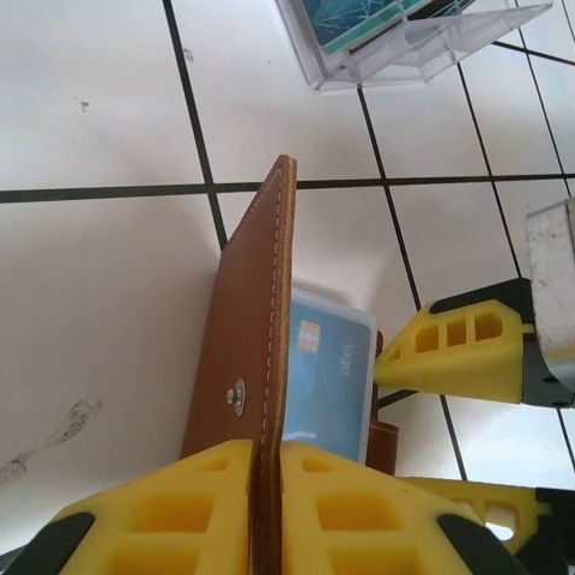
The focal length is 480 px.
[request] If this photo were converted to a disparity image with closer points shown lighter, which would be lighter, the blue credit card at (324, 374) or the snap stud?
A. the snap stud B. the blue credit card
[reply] A. the snap stud
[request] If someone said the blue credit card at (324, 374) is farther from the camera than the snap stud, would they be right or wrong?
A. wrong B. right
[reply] B. right
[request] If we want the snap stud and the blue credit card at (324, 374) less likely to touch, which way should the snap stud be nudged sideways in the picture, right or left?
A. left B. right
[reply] A. left
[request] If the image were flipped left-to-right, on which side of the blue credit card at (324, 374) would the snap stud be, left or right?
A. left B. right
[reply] B. right
